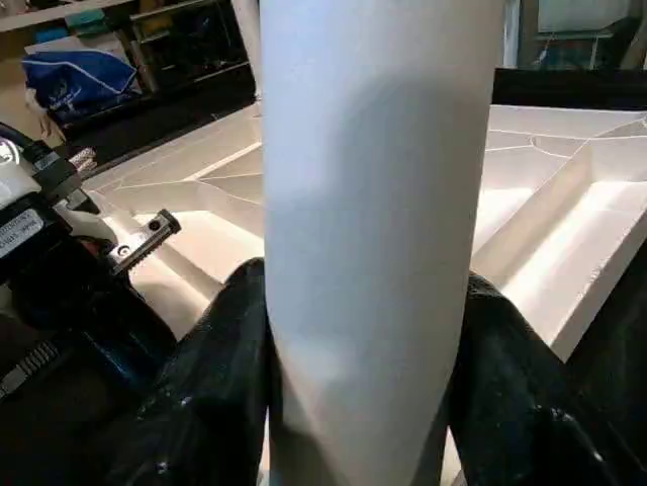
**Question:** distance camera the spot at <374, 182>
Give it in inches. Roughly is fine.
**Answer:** Estimated at 2 in.

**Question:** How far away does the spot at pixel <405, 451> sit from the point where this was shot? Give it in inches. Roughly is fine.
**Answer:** It's 3 in away.

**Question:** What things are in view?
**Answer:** A big white cylindrical object, black gripper fingers, a white ribbed panel, part of a black and white machine, a crumpled blue item and some shelves.

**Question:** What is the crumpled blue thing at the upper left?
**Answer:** It looks like a blue bag or a piece of blue fabric with a white line on it.

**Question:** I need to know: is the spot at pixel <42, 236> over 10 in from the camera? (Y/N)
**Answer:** N

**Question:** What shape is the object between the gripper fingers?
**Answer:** Roughly cylindrical

